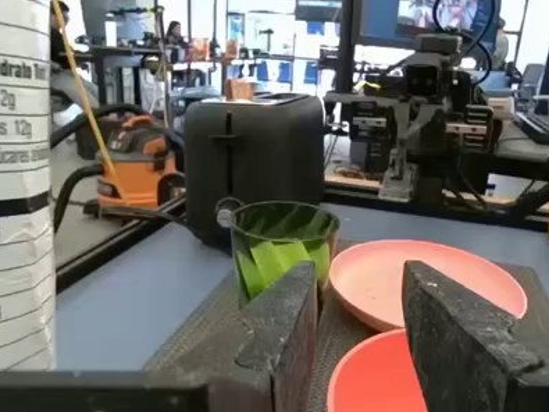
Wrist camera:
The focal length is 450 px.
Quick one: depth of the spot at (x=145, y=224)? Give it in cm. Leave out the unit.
60.7
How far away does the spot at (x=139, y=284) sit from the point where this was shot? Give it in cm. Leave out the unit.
48.4
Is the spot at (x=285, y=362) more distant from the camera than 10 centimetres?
no
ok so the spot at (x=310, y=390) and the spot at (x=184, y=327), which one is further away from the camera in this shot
spot at (x=184, y=327)
